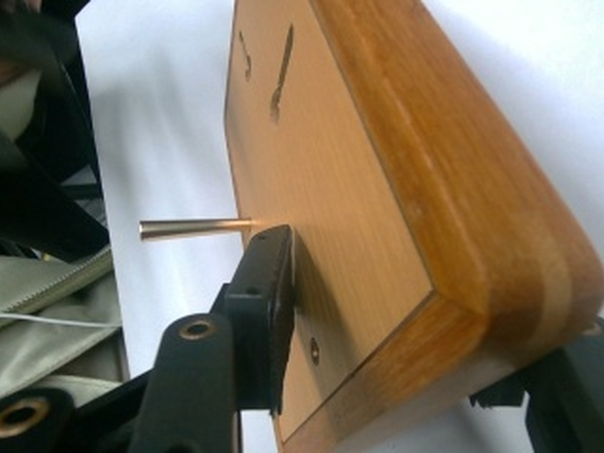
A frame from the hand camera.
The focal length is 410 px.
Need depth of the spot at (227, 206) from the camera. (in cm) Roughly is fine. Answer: About 22 centimeters from the camera.
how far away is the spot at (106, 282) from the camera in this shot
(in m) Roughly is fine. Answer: 0.29 meters from the camera.
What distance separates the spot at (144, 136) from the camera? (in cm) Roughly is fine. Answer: I'd say 29 centimeters.
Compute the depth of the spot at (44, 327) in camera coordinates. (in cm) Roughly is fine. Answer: Maybe 25 centimeters.
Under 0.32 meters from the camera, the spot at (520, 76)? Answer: yep
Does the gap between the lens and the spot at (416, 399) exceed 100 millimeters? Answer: nope
